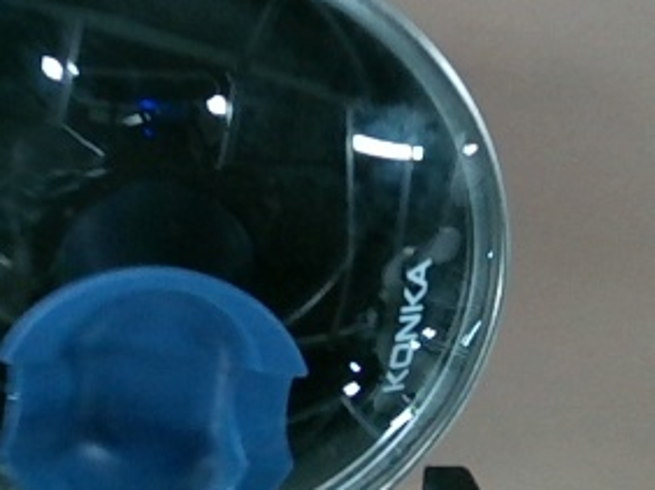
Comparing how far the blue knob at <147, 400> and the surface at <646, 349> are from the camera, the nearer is the blue knob at <147, 400>.
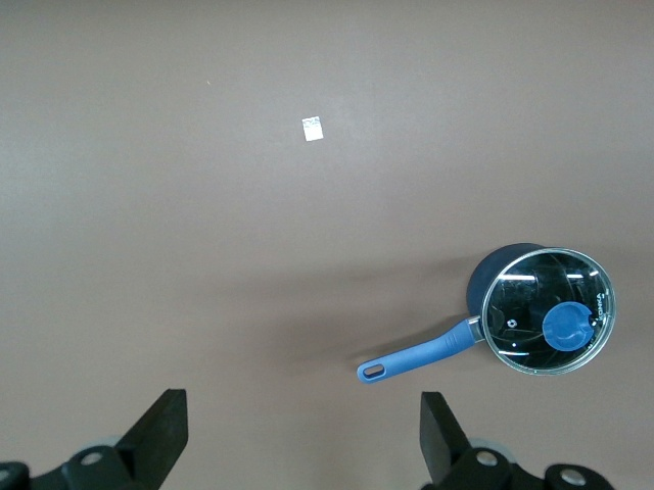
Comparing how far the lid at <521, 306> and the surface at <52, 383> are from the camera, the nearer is the lid at <521, 306>.
